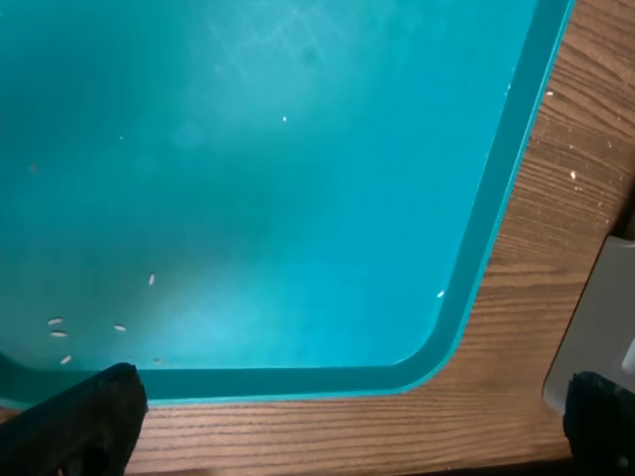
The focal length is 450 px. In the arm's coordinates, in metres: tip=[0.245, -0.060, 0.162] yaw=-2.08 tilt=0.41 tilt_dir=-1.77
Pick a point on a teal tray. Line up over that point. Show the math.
Teal tray: at (222, 152)
Spot straight below the gripper: (235, 195)
Offset right in the picture ~ -0.006 m
Offset up in the picture ~ 0.024 m
Picture right, in the arm's axes = (cos(yaw), sin(yaw)) = (cos(-2.08), sin(-2.08)) = (-0.487, -0.873)
Picture up, in the arm's axes = (-sin(yaw), cos(yaw)) = (0.873, -0.487)
Move = offset right * picture right + offset up * picture up = -0.006 * (-0.487, -0.873) + 0.024 * (0.873, -0.487) = (0.024, -0.006) m
Goal = tip + move = (0.245, -0.060) + (0.024, -0.006) = (0.269, -0.066) m
Distance to move = sqrt(0.024**2 + (-0.006)**2) = 0.025 m
Lined up already (within 0.02 m)? 0.025 >= 0.02, so no
